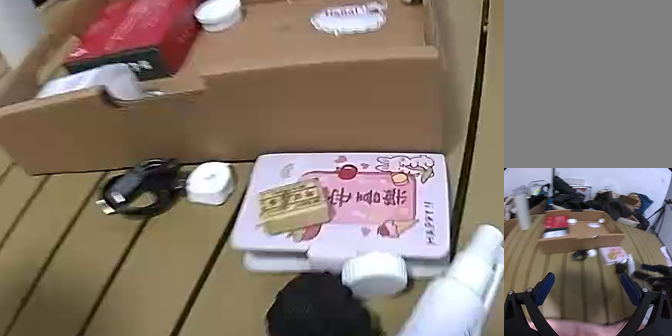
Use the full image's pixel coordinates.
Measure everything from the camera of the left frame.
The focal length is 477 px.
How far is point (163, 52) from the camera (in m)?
0.349
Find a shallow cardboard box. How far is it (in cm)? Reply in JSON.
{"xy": [311, 100], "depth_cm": 23.8}
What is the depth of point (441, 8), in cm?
34.5
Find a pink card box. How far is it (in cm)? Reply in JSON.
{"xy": [350, 204], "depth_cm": 22.8}
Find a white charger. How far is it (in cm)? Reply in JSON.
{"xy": [208, 184], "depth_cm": 27.6}
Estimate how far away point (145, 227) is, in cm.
28.4
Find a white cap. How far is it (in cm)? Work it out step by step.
Position in the image: (377, 274)
Edge pixels: (342, 281), (407, 269)
Apparent span = sqrt((407 - 342)**2 + (281 - 269)**2) = 66 px
True span ~ 2.9 cm
Distance from the camera = focal length * true span / apparent span = 477 * 2.9 / 66 = 21.0 cm
